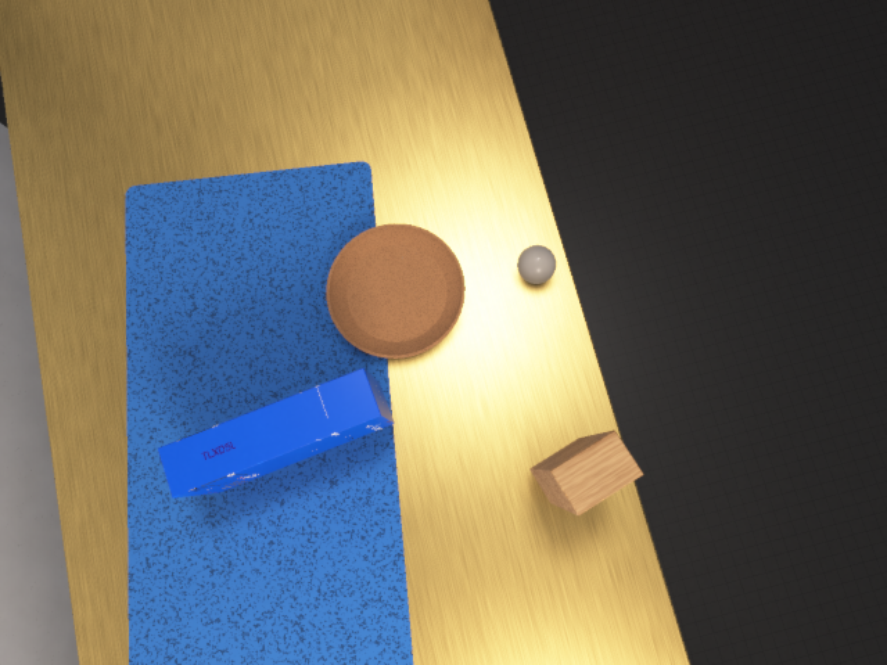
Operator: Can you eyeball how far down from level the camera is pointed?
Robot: 79 deg
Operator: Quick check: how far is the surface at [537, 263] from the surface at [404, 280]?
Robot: 15 centimeters
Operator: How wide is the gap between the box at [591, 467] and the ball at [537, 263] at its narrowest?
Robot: 17 centimeters
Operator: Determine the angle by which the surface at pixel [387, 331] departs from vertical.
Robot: 90 deg
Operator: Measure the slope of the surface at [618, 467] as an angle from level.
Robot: 0 deg
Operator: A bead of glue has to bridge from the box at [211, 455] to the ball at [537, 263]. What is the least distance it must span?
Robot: 19 centimeters
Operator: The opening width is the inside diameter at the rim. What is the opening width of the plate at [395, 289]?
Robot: 15 centimeters
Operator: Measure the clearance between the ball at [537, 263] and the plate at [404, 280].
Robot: 6 centimeters
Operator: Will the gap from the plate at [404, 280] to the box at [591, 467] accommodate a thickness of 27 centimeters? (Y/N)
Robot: N
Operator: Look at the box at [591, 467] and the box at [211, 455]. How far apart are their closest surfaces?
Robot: 15 centimeters
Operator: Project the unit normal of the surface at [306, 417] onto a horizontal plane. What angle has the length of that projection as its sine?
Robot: 0 deg
